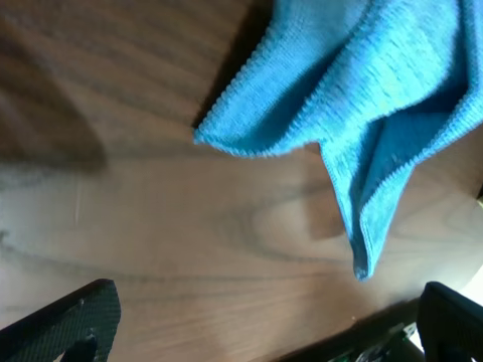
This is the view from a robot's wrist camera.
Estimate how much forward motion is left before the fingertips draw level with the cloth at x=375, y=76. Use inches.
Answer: ~2.8 inches.
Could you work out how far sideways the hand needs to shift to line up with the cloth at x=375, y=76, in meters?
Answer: Right by 0.047 meters.
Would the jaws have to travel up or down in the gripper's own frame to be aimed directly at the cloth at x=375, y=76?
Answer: Up.
